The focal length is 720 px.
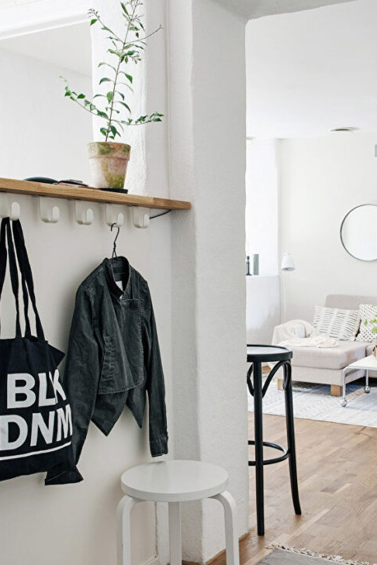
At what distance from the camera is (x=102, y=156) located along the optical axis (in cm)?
240

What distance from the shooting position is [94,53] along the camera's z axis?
2.71 metres

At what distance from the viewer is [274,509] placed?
10.8 feet

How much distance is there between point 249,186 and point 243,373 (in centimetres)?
553

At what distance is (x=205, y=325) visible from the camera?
2731mm

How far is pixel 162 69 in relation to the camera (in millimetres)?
2688

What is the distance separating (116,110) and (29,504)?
4.52 feet

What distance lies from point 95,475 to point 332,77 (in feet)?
12.7

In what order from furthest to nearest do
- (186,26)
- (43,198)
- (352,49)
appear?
(352,49) > (186,26) > (43,198)

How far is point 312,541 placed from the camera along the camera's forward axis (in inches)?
115

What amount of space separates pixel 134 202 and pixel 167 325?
0.55 m

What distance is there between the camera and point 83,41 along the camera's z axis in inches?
175

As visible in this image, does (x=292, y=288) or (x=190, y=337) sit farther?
(x=292, y=288)

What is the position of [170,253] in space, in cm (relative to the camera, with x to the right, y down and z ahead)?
(-7, -11, 273)

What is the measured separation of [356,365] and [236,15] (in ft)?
11.6

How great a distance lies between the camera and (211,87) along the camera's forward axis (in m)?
2.76

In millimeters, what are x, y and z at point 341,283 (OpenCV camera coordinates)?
(1677, 9, 7821)

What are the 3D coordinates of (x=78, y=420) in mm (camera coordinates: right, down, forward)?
(-338, 425, 2207)

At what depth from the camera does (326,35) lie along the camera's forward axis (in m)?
4.31

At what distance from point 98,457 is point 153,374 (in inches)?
13.6

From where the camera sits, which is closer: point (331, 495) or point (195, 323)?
point (195, 323)

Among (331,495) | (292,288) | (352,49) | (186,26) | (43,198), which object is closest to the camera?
(43,198)

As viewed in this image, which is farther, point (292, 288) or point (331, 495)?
point (292, 288)
